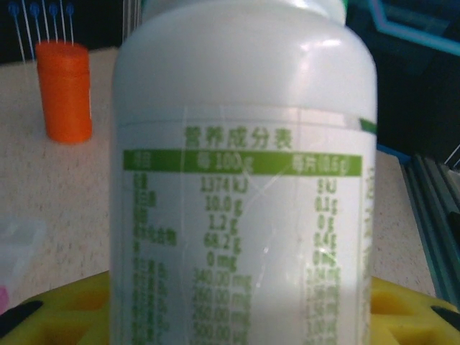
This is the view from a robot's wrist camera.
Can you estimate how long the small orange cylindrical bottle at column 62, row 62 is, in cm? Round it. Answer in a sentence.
The overall length of the small orange cylindrical bottle at column 62, row 62 works out to 12 centimetres.

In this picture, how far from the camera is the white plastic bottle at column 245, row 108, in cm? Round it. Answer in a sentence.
In this image, the depth of the white plastic bottle at column 245, row 108 is roughly 4 centimetres.

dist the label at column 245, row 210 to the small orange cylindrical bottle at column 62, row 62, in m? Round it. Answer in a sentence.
From the label at column 245, row 210 to the small orange cylindrical bottle at column 62, row 62 it is 0.33 metres.

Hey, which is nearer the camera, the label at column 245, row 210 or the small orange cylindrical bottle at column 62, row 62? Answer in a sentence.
Between the label at column 245, row 210 and the small orange cylindrical bottle at column 62, row 62, the lens is nearest to the label.

